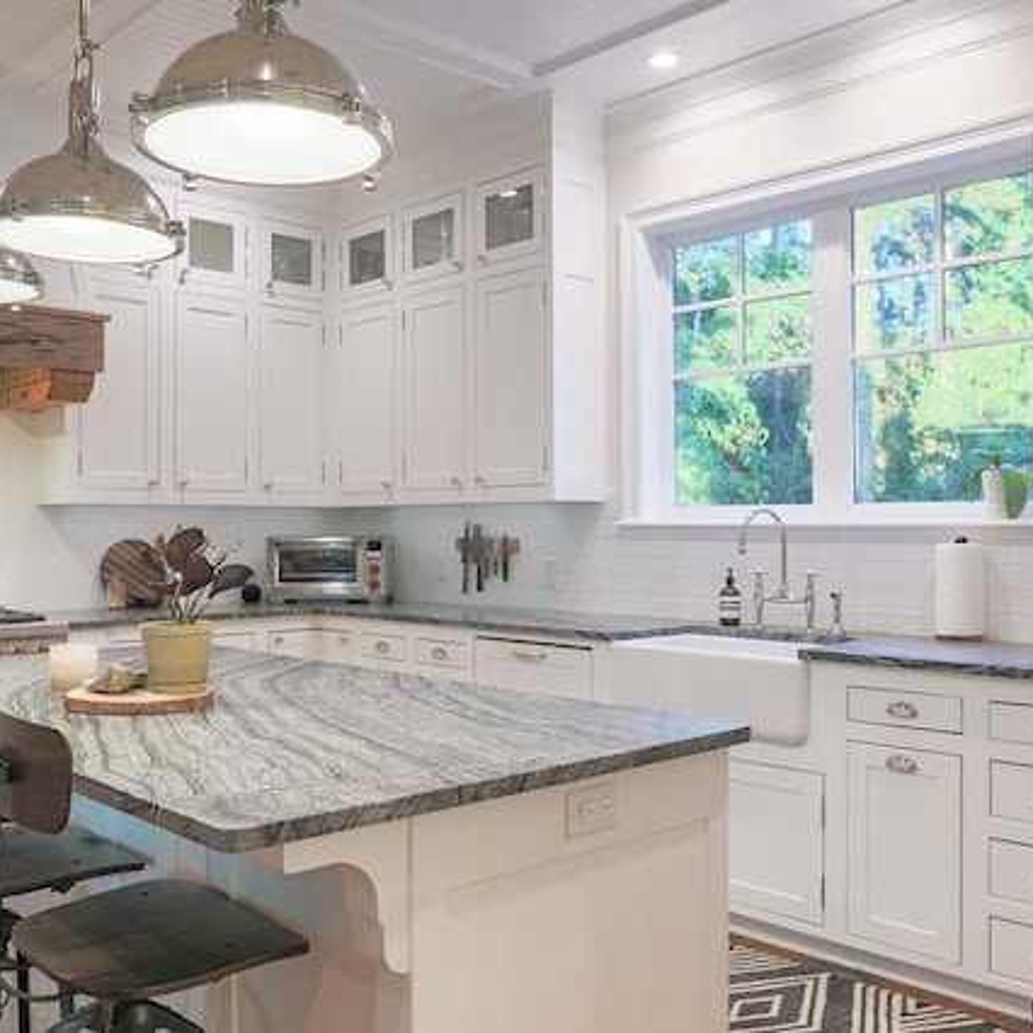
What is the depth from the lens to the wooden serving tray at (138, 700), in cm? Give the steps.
Edges: (63, 702), (213, 701)
Physical size parallel to the image plane ≈ 29.2 cm
Size in pixels = √((213 - 63)² + (702 - 701)²) = 150 px
Focal length ≈ 1150 px
Distance = focal length · physical size / size in pixels = 1150 · 29.2 / 150 = 223.9 cm
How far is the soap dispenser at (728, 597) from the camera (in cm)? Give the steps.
Edges: (730, 567), (730, 627)
Physical size parallel to the image plane ≈ 21.3 cm
Size in pixels = 627 - 567 = 60 px
Distance = focal length · physical size / size in pixels = 1150 · 21.3 / 60 = 408.2 cm
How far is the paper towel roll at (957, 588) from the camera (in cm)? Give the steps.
Edges: (961, 536), (961, 640)
Physical size parallel to the image plane ≈ 31.6 cm
Size in pixels = 640 - 536 = 104 px
Distance = focal length · physical size / size in pixels = 1150 · 31.6 / 104 = 349.4 cm
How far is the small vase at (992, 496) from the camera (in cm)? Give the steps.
Edges: (988, 468), (998, 519)
Physical size parallel to the image plane ≈ 16.3 cm
Size in pixels = √((998 - 988)² + (519 - 468)²) = 52 px
Distance = focal length · physical size / size in pixels = 1150 · 16.3 / 52 = 360.5 cm
